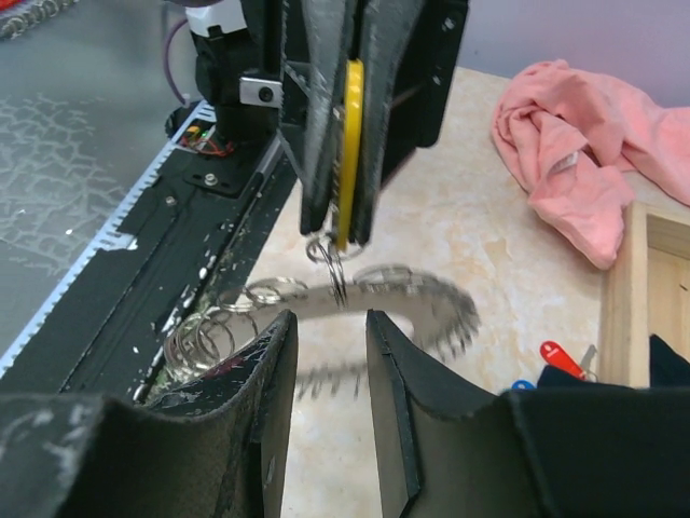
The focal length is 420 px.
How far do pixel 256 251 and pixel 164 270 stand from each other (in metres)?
0.09

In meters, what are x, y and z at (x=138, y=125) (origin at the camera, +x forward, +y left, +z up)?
(0.528, 0.260, 0.172)

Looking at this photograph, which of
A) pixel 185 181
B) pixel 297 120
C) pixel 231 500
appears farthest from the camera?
pixel 185 181

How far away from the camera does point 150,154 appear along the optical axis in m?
0.50

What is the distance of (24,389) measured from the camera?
0.35 metres

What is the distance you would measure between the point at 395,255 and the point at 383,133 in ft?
1.19

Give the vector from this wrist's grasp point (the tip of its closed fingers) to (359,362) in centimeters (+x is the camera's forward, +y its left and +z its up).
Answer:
(24.3, -1.7, -7.2)

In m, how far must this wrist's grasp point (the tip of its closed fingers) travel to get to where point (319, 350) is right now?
0.25

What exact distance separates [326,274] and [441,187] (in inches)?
7.34

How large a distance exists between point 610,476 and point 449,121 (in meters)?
0.60

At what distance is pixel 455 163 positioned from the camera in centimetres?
53.4

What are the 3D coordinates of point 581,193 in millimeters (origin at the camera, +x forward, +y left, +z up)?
(468, -265, 77)

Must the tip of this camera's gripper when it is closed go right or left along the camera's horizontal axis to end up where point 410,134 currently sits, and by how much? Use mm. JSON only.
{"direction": "right", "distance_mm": 28}

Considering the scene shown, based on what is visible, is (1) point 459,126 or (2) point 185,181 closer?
(2) point 185,181

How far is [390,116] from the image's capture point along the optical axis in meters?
0.15

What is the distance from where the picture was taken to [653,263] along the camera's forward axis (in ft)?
1.51

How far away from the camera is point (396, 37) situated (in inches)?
4.01

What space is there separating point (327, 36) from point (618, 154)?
54.3cm

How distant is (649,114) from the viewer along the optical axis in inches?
22.33

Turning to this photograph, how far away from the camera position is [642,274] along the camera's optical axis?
0.40 m

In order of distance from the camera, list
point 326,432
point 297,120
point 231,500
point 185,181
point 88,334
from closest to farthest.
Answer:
point 231,500 < point 297,120 < point 326,432 < point 88,334 < point 185,181

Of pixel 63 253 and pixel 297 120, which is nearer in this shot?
pixel 297 120

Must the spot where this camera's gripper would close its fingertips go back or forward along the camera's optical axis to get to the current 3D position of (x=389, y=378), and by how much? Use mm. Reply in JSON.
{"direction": "back", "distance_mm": 61}

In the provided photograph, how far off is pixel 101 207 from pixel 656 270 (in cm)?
60.9

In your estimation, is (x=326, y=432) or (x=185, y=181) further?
(x=185, y=181)

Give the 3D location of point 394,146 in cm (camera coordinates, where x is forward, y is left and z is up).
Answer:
(14.7, -1.7, 4.0)

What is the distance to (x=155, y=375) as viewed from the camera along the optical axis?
38.2cm
